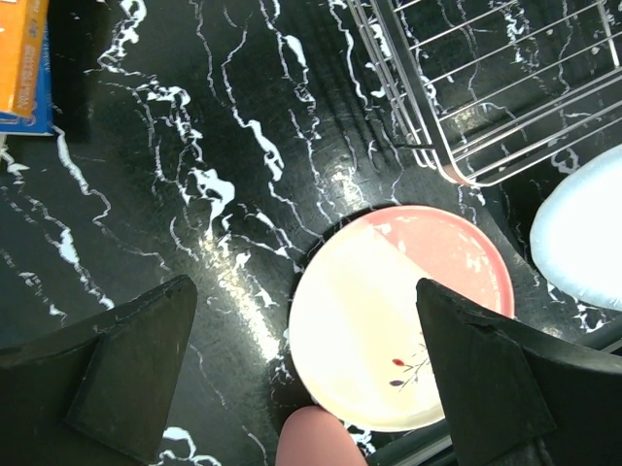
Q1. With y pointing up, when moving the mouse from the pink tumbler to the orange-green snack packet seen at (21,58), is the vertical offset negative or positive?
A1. Positive.

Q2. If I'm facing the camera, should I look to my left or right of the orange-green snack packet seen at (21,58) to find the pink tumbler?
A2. Left.

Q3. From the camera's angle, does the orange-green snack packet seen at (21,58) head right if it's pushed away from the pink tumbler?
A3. No.

